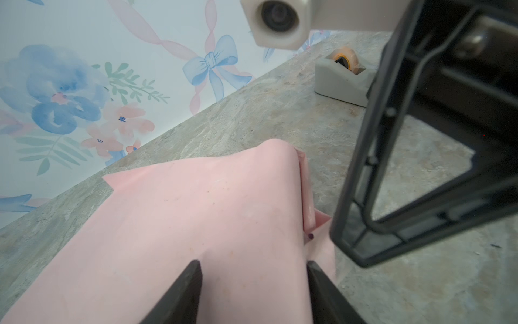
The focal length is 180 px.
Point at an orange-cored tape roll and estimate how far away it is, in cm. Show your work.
Pixel: (344, 53)
Edges: (335, 49), (359, 65)
Apparent size = sqrt((359 - 335)^2 + (65 - 49)^2) = 29 px
Actual size ≈ 4.6 cm
Distance from the camera = focal length * actual size / apparent size = 180 * 4.6 / 29 = 28.6 cm
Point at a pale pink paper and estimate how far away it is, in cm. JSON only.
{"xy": [218, 211], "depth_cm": 12.1}
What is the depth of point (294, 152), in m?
0.144
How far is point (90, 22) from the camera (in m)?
0.329
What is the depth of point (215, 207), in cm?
12.4
